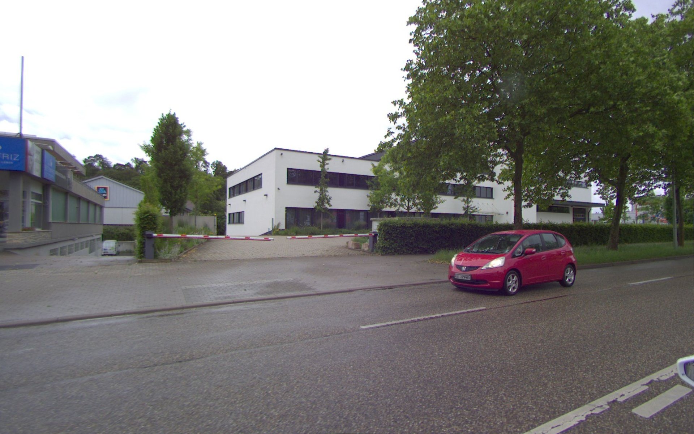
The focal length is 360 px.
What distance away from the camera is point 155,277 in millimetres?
9837

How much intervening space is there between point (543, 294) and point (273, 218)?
82.5ft

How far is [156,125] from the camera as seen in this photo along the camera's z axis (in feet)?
58.3

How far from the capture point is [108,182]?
64.2 m

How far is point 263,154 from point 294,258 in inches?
819

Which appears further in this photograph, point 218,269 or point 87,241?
point 87,241

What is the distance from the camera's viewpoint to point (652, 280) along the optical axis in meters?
10.1

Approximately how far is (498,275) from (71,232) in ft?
107

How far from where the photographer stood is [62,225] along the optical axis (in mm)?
25799

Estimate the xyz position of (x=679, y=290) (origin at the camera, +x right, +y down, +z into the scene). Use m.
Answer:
(7.69, 1.60, 8.30)

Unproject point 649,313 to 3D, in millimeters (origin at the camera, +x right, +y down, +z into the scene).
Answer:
(5133, 1547, 6089)

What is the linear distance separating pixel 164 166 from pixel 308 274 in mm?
11079

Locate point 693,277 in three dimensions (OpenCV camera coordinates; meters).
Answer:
(10.37, 1.67, 10.73)

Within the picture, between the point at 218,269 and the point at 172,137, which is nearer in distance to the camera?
the point at 218,269

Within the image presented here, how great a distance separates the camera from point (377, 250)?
1727 centimetres

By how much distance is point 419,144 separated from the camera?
52.0 ft

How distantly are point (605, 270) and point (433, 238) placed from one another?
805cm

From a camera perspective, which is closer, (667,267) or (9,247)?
(667,267)

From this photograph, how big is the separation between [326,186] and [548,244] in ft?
79.3

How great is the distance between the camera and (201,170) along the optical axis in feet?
74.9

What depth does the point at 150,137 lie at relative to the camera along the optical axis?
17.4 meters

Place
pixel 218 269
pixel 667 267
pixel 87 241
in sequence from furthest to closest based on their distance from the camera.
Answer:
pixel 87 241
pixel 667 267
pixel 218 269

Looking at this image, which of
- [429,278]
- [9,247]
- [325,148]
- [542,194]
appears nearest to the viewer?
[429,278]
